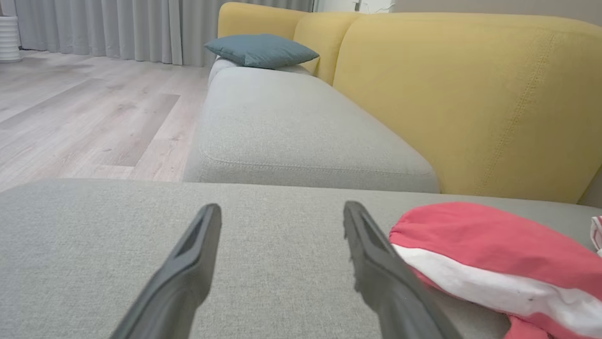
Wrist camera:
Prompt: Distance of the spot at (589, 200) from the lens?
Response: 0.735 metres.

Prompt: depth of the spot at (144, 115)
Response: 1.738 metres.

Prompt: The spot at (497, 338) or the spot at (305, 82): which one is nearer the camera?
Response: The spot at (497, 338).

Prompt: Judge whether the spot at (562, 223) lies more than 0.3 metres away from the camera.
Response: Yes.

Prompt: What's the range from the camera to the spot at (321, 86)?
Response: 1.339 metres.

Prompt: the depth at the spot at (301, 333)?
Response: 0.228 metres.

